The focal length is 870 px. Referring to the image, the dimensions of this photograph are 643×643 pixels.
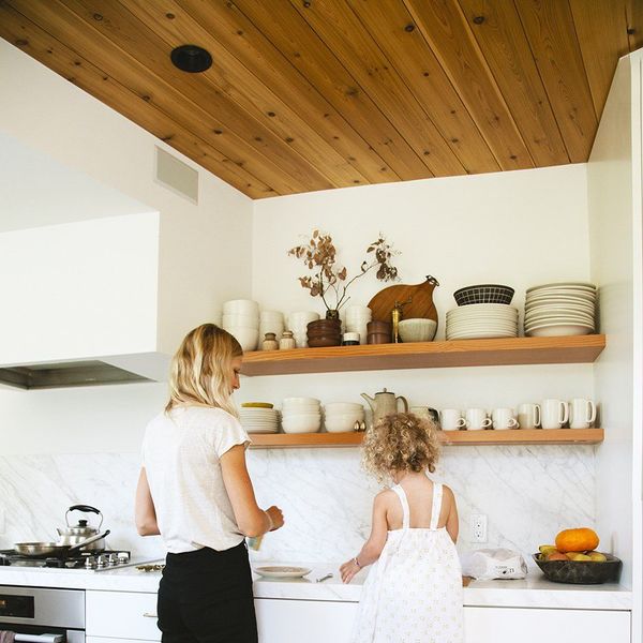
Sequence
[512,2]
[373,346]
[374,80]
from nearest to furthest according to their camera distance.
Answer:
[512,2], [374,80], [373,346]

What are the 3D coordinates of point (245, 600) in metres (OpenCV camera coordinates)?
(-0.22, 0.83, 2.59)

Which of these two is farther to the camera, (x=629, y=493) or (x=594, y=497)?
(x=594, y=497)

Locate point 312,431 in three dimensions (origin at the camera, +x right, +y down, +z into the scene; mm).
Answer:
(-38, 460, 3643)

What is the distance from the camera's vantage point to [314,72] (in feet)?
9.46

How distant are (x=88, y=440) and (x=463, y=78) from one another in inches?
93.1

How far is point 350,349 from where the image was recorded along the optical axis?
139 inches

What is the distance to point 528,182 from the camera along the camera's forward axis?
3.77m

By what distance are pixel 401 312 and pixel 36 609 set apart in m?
1.87

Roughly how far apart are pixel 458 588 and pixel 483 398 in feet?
3.41

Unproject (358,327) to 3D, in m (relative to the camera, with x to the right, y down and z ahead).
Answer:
(0.16, 0.03, 3.73)

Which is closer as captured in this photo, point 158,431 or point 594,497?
point 158,431

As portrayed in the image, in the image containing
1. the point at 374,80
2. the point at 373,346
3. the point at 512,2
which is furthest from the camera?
the point at 373,346

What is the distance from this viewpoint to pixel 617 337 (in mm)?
2883

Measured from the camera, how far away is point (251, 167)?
3793mm

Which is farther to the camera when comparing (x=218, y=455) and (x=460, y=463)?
(x=460, y=463)

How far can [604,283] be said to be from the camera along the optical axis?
3.20 metres

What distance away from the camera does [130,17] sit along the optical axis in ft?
8.32

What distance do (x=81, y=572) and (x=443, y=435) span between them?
4.75ft

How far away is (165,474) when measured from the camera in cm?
252

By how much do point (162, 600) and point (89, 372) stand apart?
1581 millimetres

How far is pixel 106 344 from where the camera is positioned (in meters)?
3.40

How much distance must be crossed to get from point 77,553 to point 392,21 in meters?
2.38
